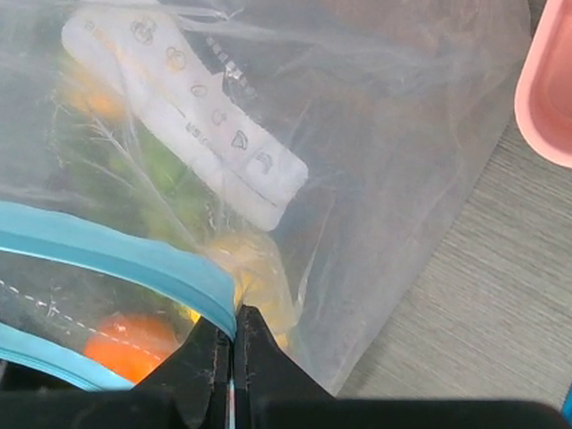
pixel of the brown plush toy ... Brown plush toy not visible.
estimated depth of the zip-top bag at (377, 106) (cm) ... 33.1
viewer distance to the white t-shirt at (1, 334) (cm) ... Not in frame.
